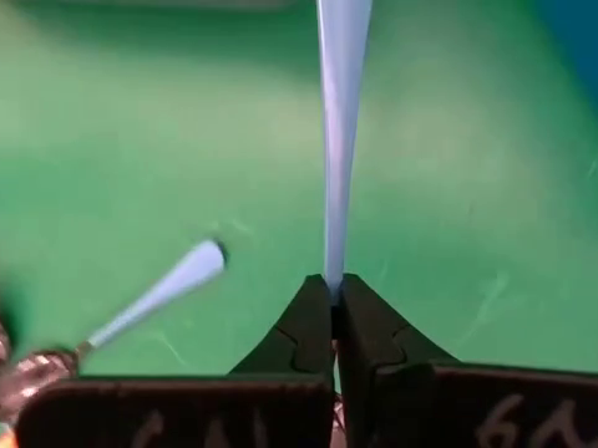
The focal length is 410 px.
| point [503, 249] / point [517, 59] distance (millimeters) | 86 |
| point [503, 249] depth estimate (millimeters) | 191 |
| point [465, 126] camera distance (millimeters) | 191 |
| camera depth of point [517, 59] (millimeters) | 184 |
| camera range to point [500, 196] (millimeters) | 190 |
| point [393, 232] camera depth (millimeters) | 201 |
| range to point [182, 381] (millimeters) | 35 |
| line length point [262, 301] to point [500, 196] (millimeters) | 128 |
